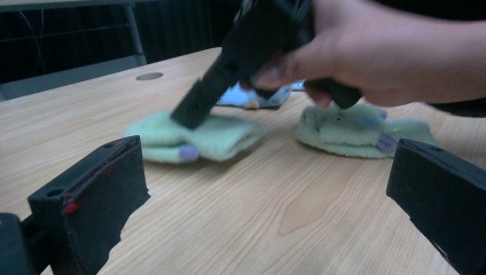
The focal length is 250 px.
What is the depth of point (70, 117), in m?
0.323
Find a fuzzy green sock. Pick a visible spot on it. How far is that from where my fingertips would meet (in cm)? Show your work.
Where the fingertips would meet: at (264, 154), depth: about 11.4 cm
Fuzzy green sock: at (353, 132), depth: about 21.7 cm
Forward = object depth - fingertip depth = 21.7 - 11.4 = 10.3 cm
Right of the fingertips: about 8.7 cm
Down from the fingertips: about -1.2 cm
Straight-line distance = sqrt(forward^2 + right^2 + down^2) = sqrt(10.3^2 + 8.7^2 + (-1.2)^2) = 13.5 cm
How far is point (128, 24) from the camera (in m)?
1.500
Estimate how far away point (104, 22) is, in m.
1.453
